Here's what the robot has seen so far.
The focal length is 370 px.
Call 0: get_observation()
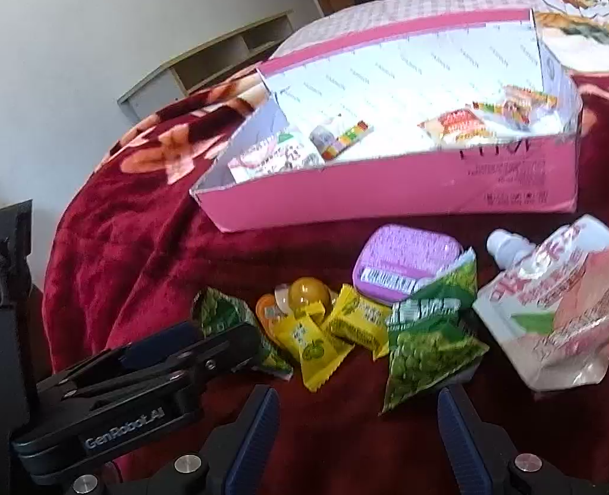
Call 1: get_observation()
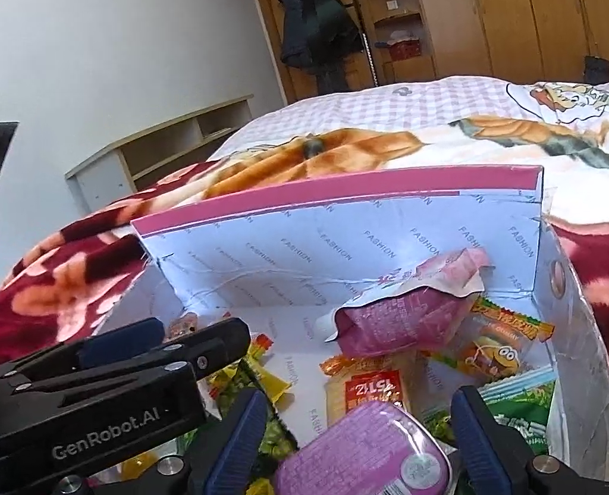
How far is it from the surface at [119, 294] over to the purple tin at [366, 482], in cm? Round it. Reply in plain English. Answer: Straight-line distance, the surface at [119, 294] to the purple tin at [366, 482]: 35 centimeters.
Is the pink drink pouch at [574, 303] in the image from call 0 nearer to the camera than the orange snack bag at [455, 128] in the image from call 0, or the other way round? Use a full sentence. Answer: Between the orange snack bag at [455, 128] in the image from call 0 and the pink drink pouch at [574, 303] in the image from call 0, the one that comes first in depth is the pink drink pouch.
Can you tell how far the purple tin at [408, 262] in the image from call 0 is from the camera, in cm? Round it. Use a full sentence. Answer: The purple tin at [408, 262] in the image from call 0 is at a depth of 19 centimeters.
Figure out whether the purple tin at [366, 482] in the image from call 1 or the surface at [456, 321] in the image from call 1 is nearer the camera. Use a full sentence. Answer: From the camera's viewpoint, the closer of the surface at [456, 321] in the image from call 1 and the purple tin at [366, 482] in the image from call 1 is the purple tin at [366, 482] in the image from call 1.
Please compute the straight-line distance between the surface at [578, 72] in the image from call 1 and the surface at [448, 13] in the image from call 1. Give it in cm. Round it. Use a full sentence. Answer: The surface at [448, 13] in the image from call 1 lies at a distance from the surface at [578, 72] in the image from call 1 of about 104 centimeters.
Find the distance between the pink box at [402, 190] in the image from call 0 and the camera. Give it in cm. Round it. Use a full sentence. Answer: The distance from the camera to the pink box at [402, 190] in the image from call 0 comes out to 21 centimeters.
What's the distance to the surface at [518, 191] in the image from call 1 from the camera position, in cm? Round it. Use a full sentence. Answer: The surface at [518, 191] in the image from call 1 appears at a camera distance of 15 centimeters.
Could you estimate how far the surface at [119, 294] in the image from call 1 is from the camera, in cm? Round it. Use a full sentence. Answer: The estimated depth of the surface at [119, 294] in the image from call 1 from the camera is 37 centimeters.
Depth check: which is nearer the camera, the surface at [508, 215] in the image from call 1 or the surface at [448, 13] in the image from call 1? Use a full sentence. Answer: The nearer to the camera, of the surface at [508, 215] in the image from call 1 and the surface at [448, 13] in the image from call 1, is the surface at [508, 215] in the image from call 1.
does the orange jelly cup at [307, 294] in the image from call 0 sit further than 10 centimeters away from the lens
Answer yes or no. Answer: Yes.
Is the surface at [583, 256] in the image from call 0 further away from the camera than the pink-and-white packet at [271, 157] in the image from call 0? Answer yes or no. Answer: No.
